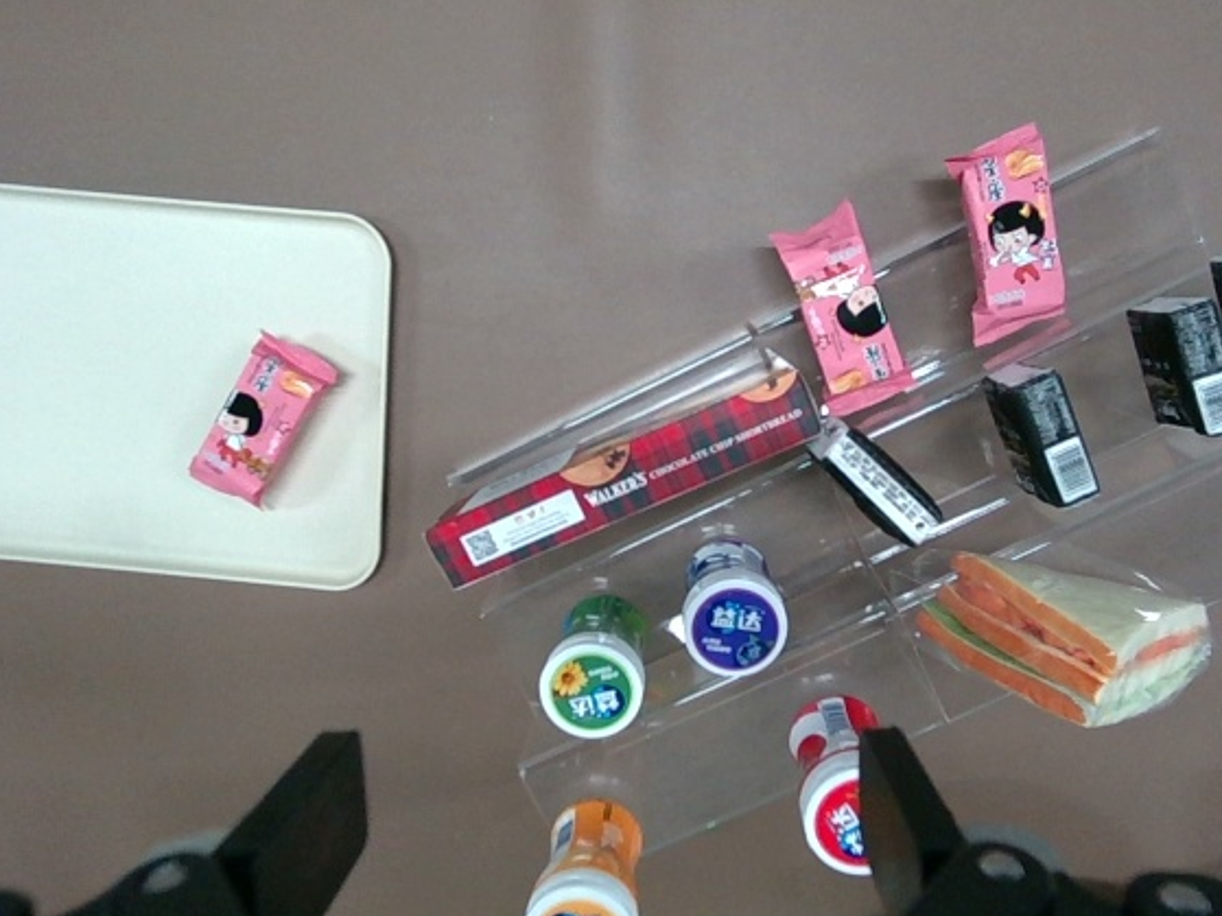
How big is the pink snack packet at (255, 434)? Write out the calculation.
Physical span ≈ 11.3 cm
Opposite edges: (225, 492), (303, 348)
Apparent span = √((303 - 225)² + (492 - 348)²) = 164 px
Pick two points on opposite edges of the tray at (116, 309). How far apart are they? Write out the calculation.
Physical span ≈ 26.8 cm
Opposite edges: (154, 572), (186, 202)
Apparent span = √((186 - 154)² + (572 - 202)²) = 371 px
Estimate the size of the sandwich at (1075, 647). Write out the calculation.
Physical span ≈ 14.3 cm
Opposite edges: (918, 614), (1196, 674)
Apparent span = √((1196 - 918)² + (674 - 614)²) = 284 px
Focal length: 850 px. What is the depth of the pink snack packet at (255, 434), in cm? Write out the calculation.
Distance = focal length × physical span / apparent span = 850 × 11.3 / 164 = 58.6 cm
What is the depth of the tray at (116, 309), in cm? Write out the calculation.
Distance = focal length × physical span / apparent span = 850 × 26.8 / 371 = 61.4 cm
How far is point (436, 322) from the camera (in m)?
0.588
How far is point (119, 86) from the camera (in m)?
0.567
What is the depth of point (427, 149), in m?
0.571
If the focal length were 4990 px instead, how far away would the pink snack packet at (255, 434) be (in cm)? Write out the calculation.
Distance = focal length × physical span / apparent span = 4990 × 11.3 / 164 = 343.8 cm
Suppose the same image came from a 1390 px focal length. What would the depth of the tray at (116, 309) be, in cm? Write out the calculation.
Distance = focal length × physical span / apparent span = 1390 × 26.8 / 371 = 100.4 cm
